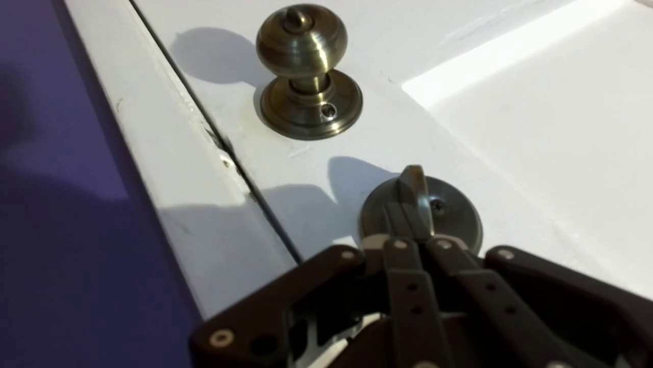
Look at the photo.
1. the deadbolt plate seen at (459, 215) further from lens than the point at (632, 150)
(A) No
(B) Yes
A
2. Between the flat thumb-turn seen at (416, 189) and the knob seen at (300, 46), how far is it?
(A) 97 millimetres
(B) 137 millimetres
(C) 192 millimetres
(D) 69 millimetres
A
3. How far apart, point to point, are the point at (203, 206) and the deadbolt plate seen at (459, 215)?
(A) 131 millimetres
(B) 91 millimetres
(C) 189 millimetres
A
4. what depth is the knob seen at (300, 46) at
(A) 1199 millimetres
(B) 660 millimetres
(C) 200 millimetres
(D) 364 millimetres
C
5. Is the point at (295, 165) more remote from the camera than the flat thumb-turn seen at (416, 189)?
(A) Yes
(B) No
A
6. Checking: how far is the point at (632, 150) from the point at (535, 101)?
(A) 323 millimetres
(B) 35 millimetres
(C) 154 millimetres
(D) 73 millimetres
D
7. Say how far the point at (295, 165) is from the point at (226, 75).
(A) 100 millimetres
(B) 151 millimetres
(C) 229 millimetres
A
